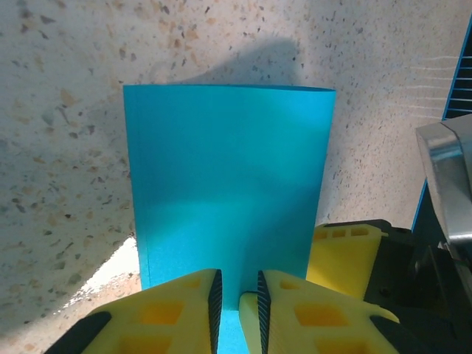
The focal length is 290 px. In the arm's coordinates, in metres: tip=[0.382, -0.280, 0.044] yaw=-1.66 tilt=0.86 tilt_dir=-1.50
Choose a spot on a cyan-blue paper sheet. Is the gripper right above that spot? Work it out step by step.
Cyan-blue paper sheet: pixel (226, 158)
Where the gripper would land: (184, 248)
Error right in the picture: about 0.016 m
Error up in the picture: about 0.034 m
Picture right, in the arm's axes = (cos(yaw), sin(yaw)) = (cos(-1.66), sin(-1.66)) = (-0.089, -0.996)
Picture up, in the arm's axes = (-sin(yaw), cos(yaw)) = (0.996, -0.089)
Move = error right * picture right + error up * picture up = 0.016 * (-0.089, -0.996) + 0.034 * (0.996, -0.089) = (0.032, -0.019) m
Target = tip + move = (0.382, -0.280) + (0.032, -0.019) = (0.414, -0.299) m
Distance to move = sqrt(0.032^2 + (-0.019)^2) = 0.037 m
Lined up (within 0.02 m)? 0.037 >= 0.02, so no
